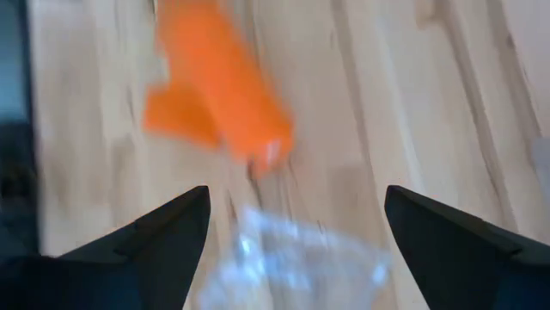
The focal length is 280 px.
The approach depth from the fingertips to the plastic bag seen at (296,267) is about 13.9 centimeters.
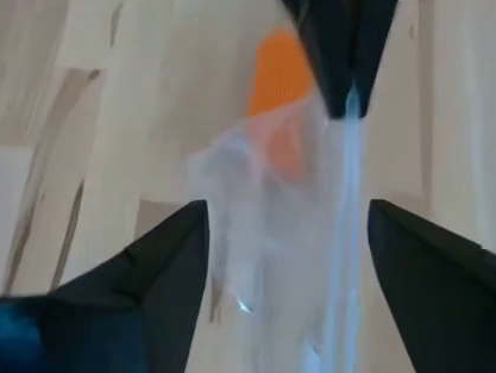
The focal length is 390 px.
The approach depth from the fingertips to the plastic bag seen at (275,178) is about 18.2 centimeters.
